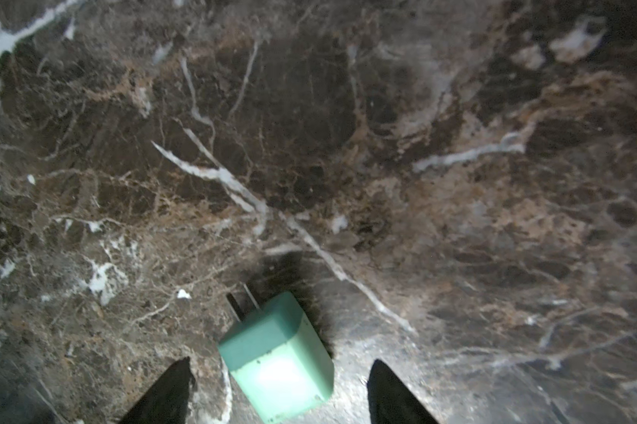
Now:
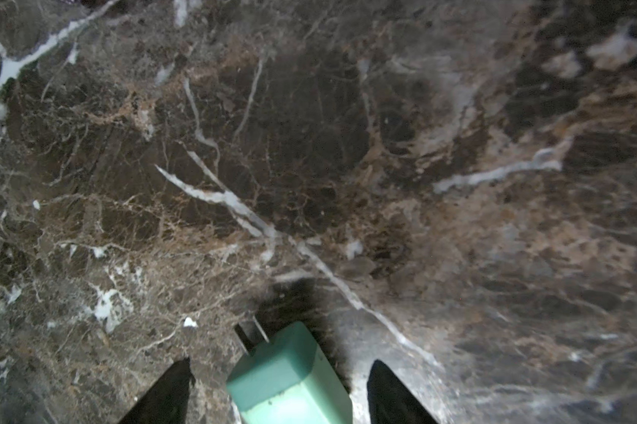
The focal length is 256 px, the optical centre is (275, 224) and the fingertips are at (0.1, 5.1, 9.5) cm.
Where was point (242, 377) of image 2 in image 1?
[233, 339]
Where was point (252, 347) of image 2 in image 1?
[243, 315]
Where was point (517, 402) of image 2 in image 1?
[480, 362]
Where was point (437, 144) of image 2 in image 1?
[417, 127]
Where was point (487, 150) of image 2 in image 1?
[461, 133]
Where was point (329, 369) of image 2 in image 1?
[314, 334]
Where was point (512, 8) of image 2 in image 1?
[487, 3]
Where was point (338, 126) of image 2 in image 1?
[328, 108]
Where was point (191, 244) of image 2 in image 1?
[186, 218]
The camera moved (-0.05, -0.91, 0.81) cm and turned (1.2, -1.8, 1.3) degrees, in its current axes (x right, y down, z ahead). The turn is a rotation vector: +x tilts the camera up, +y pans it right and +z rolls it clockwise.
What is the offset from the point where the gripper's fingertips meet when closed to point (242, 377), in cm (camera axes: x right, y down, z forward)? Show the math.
Match in image 1: (233, 339)
Lens distortion: small
With the camera's turn undone = (233, 339) rotated by (-1.2, 1.8, -1.3) degrees = (244, 346)
Disparity in y = 346 - 377 = -31 px
Pixels from centre = 346 - 224 = 122 px
Depth = (focal length × move down - pixels from centre × move ahead) / disparity = (256 × (-0.91) - 122 × 0.81) / (-31) = (-232.96 - 98.82) / (-31) = -331.78 / (-31) = 10.7 cm
Right of the camera ≈ -1.4 cm
Down from the camera ≈ 5.9 cm
From the fingertips = (right, down, depth) - fingertips = (-1.4, 5.9, 10.7) - (0.1, 5.1, 9.5) = (-1.5, 0.8, 1.2) cm
Between the fingers? maybe
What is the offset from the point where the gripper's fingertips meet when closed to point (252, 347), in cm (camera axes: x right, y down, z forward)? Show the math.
Match in image 1: (243, 315)
Lens distortion: small, but non-square pixels can throw off triangulation
Estimated depth ≈ 12.7 cm
Right of the camera ≈ -1.2 cm
Down from the camera ≈ 5.7 cm
From the fingertips = (right, down, depth) - fingertips = (-1.2, 5.7, 12.7) - (0.1, 5.1, 9.5) = (-1.3, 0.6, 3.2) cm
Between the fingers? no
